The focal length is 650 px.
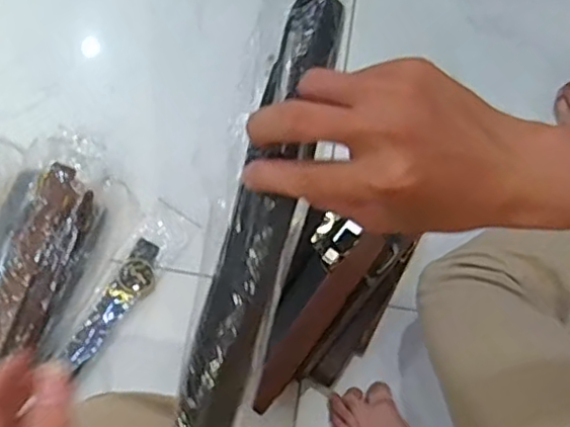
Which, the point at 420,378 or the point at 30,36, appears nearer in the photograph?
the point at 420,378

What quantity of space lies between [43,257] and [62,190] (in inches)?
3.68

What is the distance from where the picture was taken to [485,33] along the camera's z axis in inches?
44.30

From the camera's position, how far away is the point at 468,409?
617 millimetres

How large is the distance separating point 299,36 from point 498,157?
12.5 centimetres

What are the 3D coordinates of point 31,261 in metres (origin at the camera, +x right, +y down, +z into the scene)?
(-0.320, 0.061, 0.818)

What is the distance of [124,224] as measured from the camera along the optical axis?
940 millimetres

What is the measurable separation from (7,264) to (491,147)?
66.3cm

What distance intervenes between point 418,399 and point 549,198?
0.562 meters

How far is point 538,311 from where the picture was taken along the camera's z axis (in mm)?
681

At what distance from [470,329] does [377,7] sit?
2.173 ft

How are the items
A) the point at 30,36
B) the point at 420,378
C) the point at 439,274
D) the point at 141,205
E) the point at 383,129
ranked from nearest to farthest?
the point at 383,129, the point at 439,274, the point at 420,378, the point at 141,205, the point at 30,36

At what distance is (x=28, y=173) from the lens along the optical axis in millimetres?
873

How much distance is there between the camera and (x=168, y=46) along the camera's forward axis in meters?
1.073

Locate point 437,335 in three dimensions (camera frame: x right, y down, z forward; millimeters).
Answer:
(160, 128, 690)

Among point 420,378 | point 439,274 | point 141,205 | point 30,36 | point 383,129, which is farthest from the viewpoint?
point 30,36

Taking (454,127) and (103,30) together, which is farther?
(103,30)

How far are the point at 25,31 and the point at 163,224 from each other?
0.413 meters

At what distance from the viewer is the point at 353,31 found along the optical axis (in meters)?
1.128

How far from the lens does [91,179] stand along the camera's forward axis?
946 mm

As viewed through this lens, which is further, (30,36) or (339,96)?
(30,36)

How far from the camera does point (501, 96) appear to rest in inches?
44.99

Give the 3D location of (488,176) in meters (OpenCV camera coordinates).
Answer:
(0.104, -0.019, 0.336)
